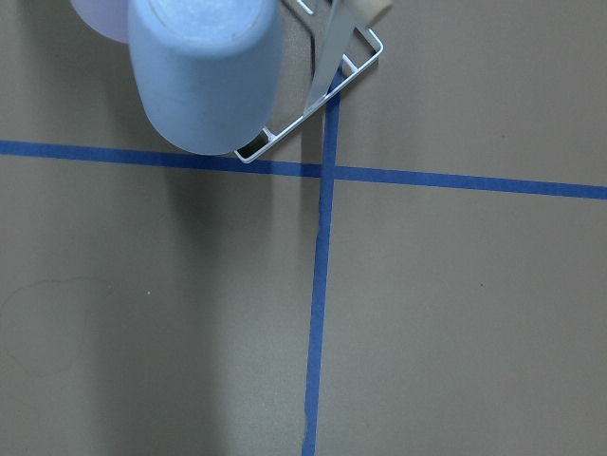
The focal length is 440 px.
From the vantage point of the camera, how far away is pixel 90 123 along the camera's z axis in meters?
0.314

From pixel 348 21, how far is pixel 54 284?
27.4 cm

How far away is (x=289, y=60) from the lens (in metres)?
0.324

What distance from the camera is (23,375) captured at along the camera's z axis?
315mm

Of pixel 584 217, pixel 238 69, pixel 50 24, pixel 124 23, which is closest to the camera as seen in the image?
pixel 238 69

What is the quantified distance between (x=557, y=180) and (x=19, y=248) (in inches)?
16.00

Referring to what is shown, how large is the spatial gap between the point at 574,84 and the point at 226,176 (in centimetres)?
27.9

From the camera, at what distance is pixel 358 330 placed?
13.11 inches

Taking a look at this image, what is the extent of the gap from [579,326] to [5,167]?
0.450m

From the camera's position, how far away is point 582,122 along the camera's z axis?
342mm

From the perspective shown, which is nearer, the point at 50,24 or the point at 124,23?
the point at 124,23

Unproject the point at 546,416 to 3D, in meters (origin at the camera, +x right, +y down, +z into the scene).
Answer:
(0.193, 0.151, 0.346)

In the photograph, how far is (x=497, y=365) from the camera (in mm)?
342

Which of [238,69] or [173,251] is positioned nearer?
[238,69]

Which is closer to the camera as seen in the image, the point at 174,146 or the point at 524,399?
the point at 174,146

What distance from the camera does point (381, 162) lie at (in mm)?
331

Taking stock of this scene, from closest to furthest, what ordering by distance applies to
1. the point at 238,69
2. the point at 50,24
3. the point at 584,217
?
the point at 238,69
the point at 50,24
the point at 584,217

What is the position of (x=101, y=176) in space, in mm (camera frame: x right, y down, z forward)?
(-146, -36, 316)

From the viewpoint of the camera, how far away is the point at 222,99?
190 millimetres

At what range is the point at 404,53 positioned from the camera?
1.083 feet

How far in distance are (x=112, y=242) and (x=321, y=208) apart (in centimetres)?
15.4

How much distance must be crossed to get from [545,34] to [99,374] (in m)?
0.424

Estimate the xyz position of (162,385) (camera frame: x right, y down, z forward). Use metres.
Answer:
(-0.104, 0.117, 0.323)
